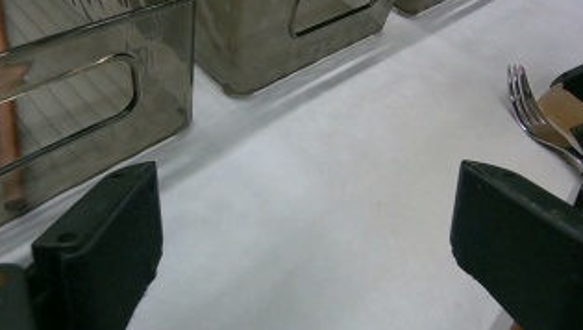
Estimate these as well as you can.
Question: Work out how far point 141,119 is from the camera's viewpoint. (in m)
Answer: 0.176 meters

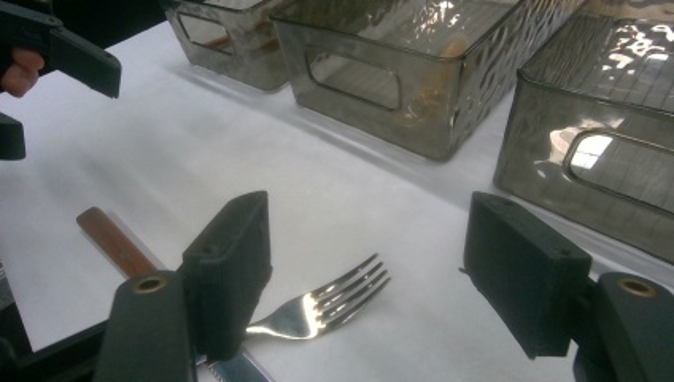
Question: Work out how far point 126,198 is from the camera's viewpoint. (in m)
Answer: 0.261 meters

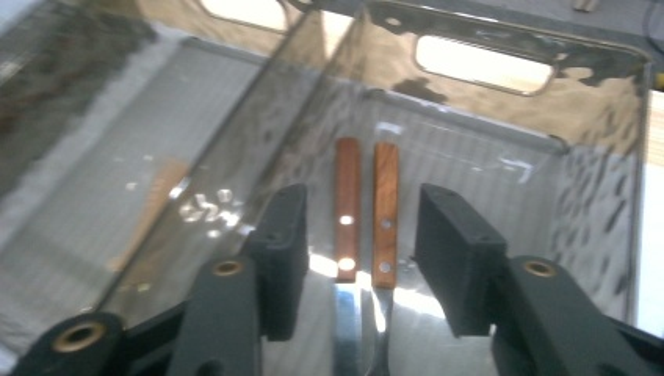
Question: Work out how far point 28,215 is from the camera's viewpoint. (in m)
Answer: 0.240 meters

